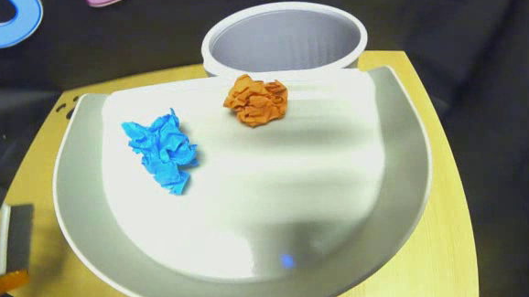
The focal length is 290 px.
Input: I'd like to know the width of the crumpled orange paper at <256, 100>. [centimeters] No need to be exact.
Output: approximately 3cm
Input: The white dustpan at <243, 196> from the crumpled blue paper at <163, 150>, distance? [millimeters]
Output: approximately 51mm
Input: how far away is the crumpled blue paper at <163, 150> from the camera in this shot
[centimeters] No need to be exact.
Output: approximately 15cm
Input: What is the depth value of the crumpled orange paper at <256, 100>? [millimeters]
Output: approximately 155mm
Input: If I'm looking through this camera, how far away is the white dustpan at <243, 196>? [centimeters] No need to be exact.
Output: approximately 15cm
